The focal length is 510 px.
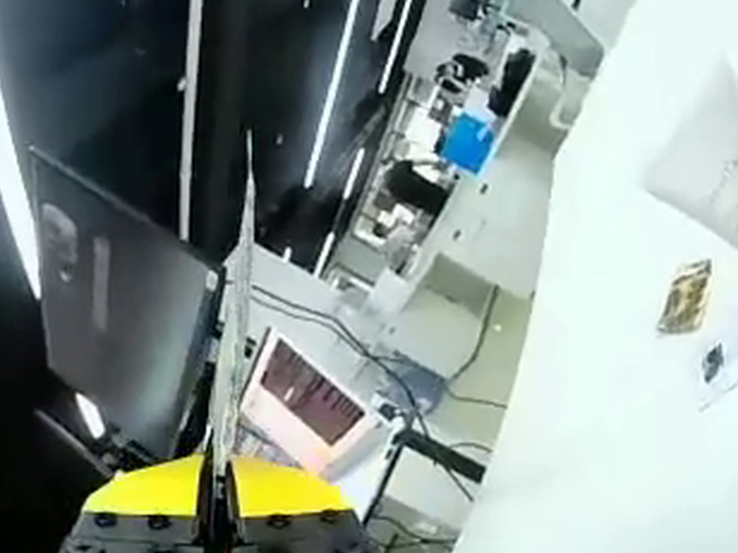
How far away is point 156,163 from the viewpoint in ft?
10.656

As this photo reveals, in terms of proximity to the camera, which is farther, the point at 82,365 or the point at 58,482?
the point at 58,482

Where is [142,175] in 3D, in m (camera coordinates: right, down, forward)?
(-1.531, -0.693, 3.168)

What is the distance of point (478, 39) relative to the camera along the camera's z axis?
5256 millimetres

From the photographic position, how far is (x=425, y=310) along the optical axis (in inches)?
153.58

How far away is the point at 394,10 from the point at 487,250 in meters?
3.874

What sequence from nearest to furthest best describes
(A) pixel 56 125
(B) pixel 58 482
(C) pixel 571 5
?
(C) pixel 571 5 → (A) pixel 56 125 → (B) pixel 58 482

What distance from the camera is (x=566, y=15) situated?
175.9 centimetres

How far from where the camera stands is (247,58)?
137.54 inches

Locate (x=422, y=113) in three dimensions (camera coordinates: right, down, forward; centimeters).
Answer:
(69.9, -187.2, 575.8)

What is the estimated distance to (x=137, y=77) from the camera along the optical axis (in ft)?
8.449

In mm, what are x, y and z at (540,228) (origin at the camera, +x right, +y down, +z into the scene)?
(983, -247, 2752)

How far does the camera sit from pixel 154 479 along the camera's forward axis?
0.087m

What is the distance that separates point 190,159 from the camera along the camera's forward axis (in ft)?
11.491

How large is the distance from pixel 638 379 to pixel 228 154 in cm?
399.1

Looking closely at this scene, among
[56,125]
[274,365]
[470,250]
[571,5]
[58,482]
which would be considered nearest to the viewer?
[274,365]

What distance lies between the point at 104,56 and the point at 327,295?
306.6 cm

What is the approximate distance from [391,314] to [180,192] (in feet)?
6.174

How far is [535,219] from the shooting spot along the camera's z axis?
8.954 feet

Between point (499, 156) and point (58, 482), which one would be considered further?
point (58, 482)

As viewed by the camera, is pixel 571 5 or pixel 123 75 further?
pixel 123 75

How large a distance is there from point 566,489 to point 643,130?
0.498 m

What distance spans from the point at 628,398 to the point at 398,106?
5852 mm
